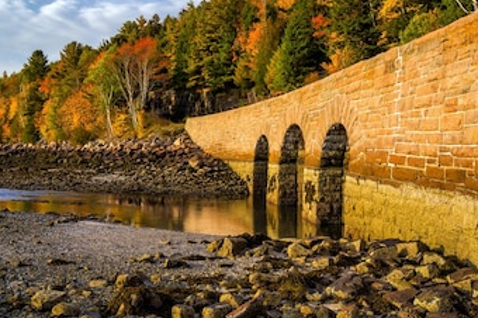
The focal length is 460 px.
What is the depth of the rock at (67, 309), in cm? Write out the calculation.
Endpoints: (51, 309), (79, 309)
True size ~ 28.4 cm
Apparent size = 79 - 51 = 28 px
Depth = focal length * true size / apparent size = 460 * 28.4 / 28 = 466.6 cm
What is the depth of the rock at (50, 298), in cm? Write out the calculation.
Endpoints: (29, 300), (66, 295)
True size ~ 38.4 cm
Apparent size = sqrt((66 - 29)**2 + (300 - 295)**2) = 37 px
Depth = focal length * true size / apparent size = 460 * 38.4 / 37 = 477.4 cm
